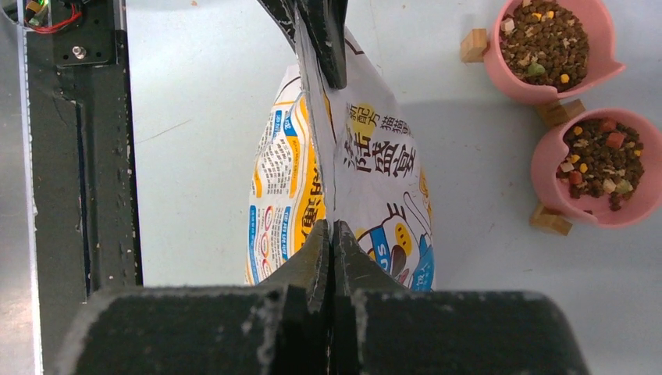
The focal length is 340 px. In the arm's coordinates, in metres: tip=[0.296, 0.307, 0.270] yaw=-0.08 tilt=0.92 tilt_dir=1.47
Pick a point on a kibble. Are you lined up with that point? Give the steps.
Kibble: pixel (603, 172)
Where the gripper would land, going straight down: (329, 211)
Error right in the image ≈ 0.301 m
Error up in the image ≈ 0.043 m
Image right, in the arm's axes = (cos(yaw), sin(yaw)) = (cos(-0.08), sin(-0.08)) = (0.997, -0.080)
Image up, in the arm's axes = (-sin(yaw), cos(yaw)) = (0.080, 0.997)
Move = error right · image right + error up · image up = 0.301 · (0.997, -0.080) + 0.043 · (0.080, 0.997) = (0.304, 0.019) m
Goal = tip + move = (0.296, 0.307) + (0.304, 0.019) = (0.600, 0.326) m
Length of the move = √(0.304² + 0.019²) = 0.305 m
Lined up (within 0.02 m)? 0.305 ≥ 0.02, so no
